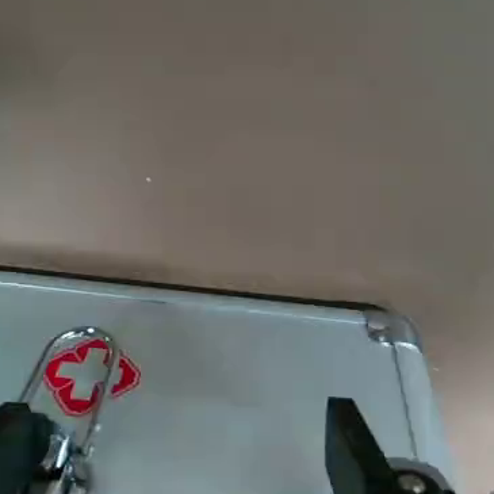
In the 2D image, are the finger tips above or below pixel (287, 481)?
above
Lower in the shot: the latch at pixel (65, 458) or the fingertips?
the latch at pixel (65, 458)
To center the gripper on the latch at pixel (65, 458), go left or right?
left
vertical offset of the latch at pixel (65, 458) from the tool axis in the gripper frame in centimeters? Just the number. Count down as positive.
0.9
